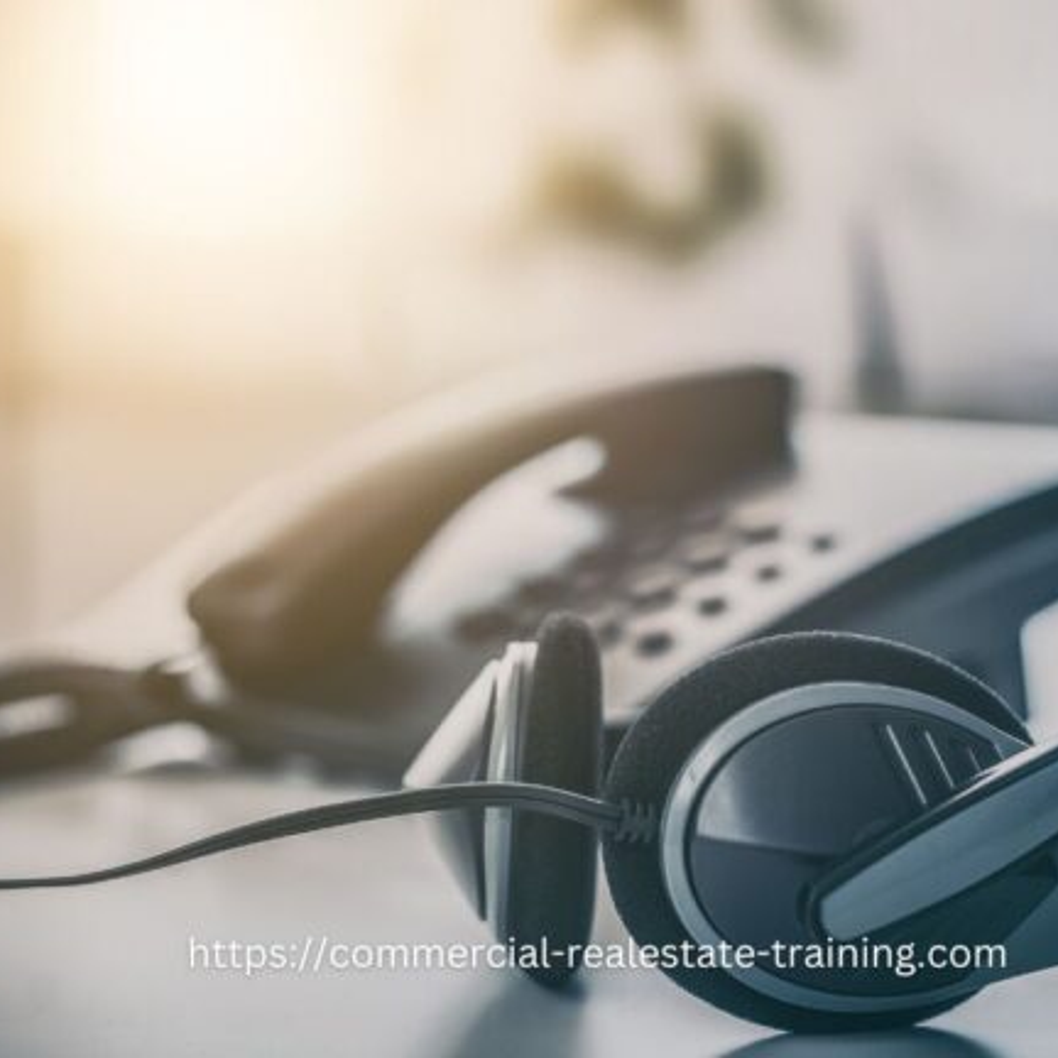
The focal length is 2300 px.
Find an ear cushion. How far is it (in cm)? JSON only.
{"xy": [699, 721], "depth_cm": 36.2}
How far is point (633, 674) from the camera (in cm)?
52.2
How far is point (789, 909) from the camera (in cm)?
35.9
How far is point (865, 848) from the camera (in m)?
0.36
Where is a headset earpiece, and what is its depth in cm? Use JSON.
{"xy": [787, 804], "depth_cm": 35.9}
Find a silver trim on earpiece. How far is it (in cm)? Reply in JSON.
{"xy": [723, 750], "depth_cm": 35.8}
